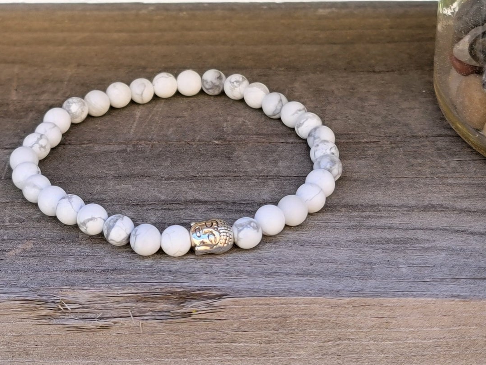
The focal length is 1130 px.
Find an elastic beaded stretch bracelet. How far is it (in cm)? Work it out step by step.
Pixel: (203, 229)
Opposite edges: (12, 169), (339, 166)
Span in pixels = √((339 − 12)² + (169 − 166)²) = 327 px
Physical span ≈ 7.7 cm
Depth = focal length × physical span / span in pixels = 1130 × 7.7 / 327 = 26.6 cm
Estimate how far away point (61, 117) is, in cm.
28.6
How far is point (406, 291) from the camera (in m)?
0.246
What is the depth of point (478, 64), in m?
0.268
